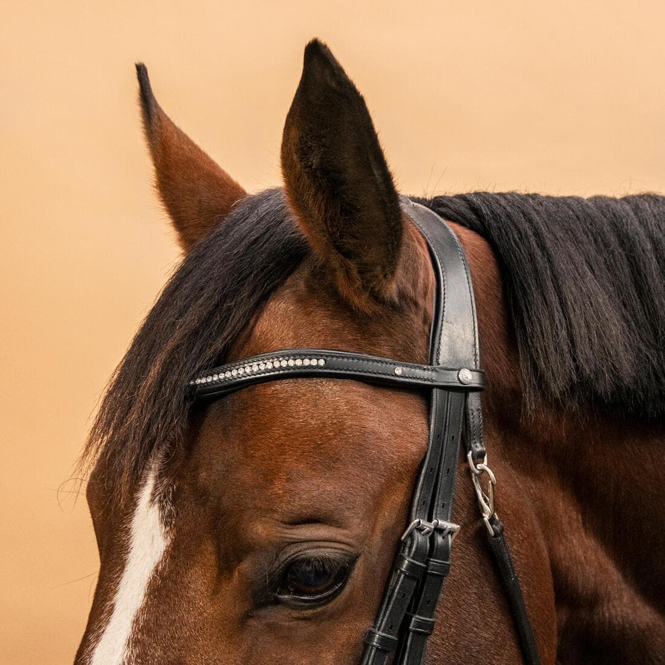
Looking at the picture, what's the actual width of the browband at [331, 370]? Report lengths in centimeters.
1.8 cm.
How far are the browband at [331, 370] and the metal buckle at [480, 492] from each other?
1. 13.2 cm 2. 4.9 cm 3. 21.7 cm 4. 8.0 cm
1.
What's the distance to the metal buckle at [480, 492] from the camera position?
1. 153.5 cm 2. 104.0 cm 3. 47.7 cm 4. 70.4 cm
4.
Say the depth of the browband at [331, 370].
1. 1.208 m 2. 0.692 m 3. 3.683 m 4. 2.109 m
2.
